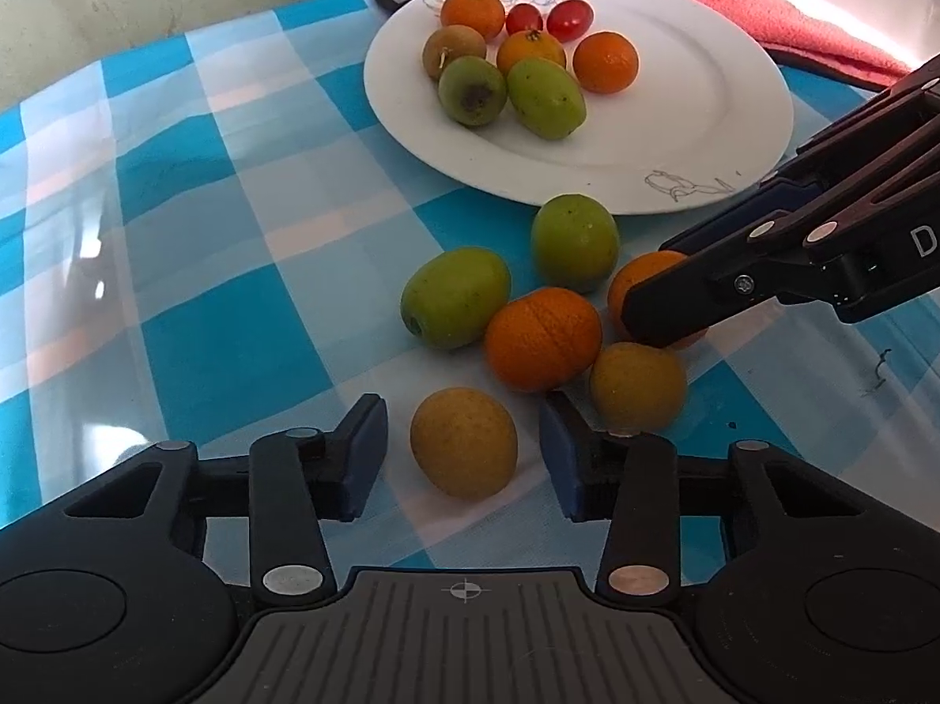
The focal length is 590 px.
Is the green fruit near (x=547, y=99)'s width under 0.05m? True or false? True.
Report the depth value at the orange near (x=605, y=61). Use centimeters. 24.4
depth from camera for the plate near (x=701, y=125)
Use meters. 0.247
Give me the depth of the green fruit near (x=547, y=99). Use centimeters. 22.4
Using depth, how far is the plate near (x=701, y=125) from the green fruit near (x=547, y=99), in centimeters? 7.8
